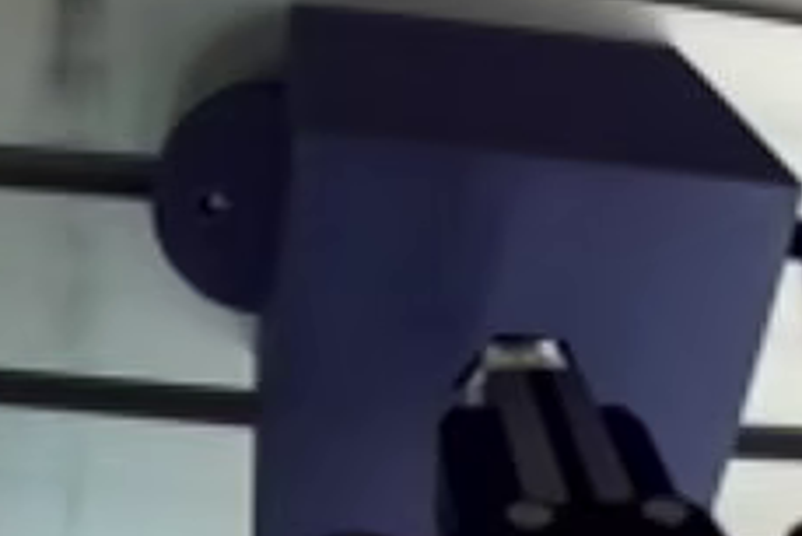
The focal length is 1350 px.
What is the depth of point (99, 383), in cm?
28.7
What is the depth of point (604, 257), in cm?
19.0
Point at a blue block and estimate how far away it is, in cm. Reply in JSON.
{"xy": [537, 190], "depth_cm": 18.5}
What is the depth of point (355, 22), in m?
0.234
